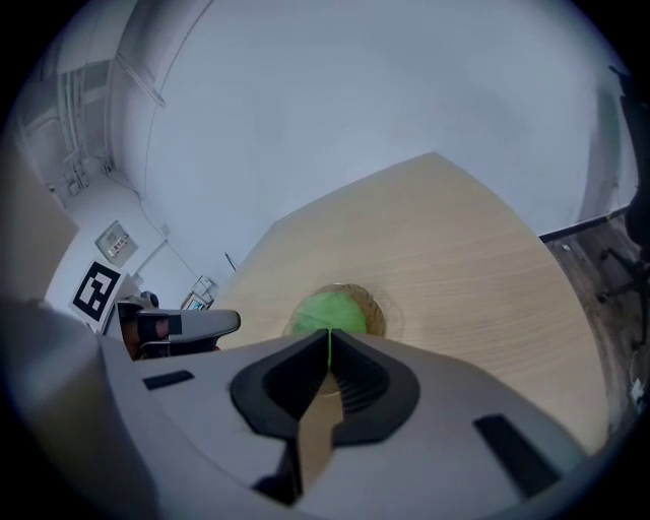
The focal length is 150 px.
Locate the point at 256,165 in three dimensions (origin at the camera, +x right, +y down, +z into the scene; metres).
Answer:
(-0.410, -0.545, 0.773)

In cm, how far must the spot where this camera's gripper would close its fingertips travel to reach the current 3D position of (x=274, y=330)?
22.8

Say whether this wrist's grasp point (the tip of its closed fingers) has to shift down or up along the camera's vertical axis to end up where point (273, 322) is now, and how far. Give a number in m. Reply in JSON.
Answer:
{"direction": "down", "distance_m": 0.087}

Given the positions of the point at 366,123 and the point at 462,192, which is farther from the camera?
the point at 366,123

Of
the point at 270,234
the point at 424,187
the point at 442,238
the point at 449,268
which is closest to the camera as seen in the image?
the point at 449,268

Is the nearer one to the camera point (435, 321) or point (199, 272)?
point (435, 321)

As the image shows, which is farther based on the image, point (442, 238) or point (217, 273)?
point (217, 273)

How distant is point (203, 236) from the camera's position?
56.77 inches

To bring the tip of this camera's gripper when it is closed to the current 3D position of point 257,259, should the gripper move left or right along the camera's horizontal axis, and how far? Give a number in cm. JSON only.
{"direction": "left", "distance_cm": 30.6}

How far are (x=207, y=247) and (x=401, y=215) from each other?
6.622ft

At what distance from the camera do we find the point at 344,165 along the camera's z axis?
26.47 inches

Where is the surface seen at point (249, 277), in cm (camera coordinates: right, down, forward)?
(-30.2, 7.8, 56.2)

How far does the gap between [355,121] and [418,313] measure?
743mm

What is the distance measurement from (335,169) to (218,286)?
2.588m

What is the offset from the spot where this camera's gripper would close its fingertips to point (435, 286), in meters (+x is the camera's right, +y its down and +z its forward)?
(0.154, -0.014, 0.073)

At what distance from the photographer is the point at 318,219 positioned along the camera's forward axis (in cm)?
59.0

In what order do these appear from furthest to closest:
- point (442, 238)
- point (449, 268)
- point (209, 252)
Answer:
point (209, 252) > point (442, 238) > point (449, 268)

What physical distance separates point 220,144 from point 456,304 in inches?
48.66

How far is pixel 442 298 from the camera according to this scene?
0.164m

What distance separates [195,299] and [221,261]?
78.9cm

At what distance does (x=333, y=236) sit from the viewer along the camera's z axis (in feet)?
1.406

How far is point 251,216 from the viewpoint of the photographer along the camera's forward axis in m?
1.072

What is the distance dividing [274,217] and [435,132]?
3.364ft

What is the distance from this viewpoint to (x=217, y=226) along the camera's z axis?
1.260 m

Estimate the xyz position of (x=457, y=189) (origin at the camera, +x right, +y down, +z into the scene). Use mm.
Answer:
(304, -159, 273)

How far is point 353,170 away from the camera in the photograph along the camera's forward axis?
0.679 m

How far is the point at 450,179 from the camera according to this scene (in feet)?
1.030
